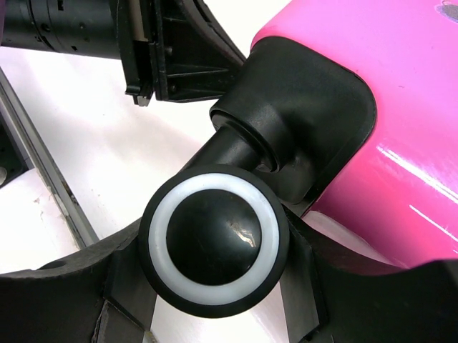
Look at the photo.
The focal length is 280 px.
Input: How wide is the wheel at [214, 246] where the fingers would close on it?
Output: 5.2 cm
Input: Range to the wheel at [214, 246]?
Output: 9.2 cm
